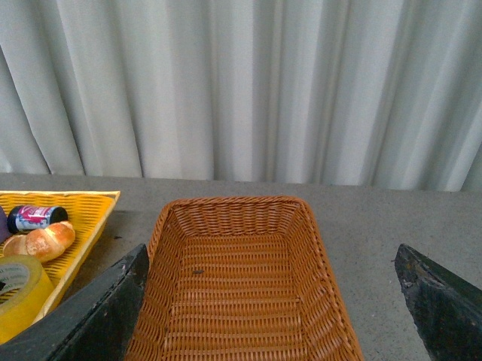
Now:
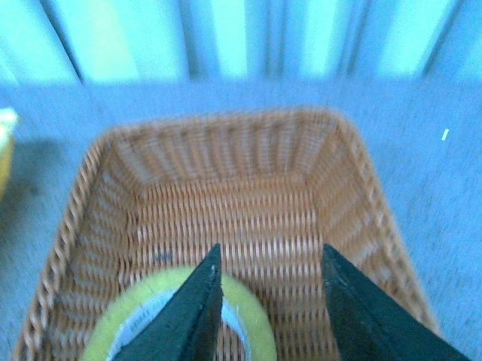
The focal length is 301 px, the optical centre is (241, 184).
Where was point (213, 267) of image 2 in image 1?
on the gripper
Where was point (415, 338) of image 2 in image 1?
on the gripper
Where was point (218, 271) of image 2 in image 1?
on the gripper
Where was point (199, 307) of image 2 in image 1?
on the gripper
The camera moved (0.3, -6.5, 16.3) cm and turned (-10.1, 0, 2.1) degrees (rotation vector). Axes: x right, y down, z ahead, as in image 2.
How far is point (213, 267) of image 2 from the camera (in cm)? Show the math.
Match in image 1: it moves with the camera, so can't triangulate
Estimated depth ≈ 8.6 cm
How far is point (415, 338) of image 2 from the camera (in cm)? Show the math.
Match in image 1: it moves with the camera, so can't triangulate
Estimated depth ≈ 6.2 cm
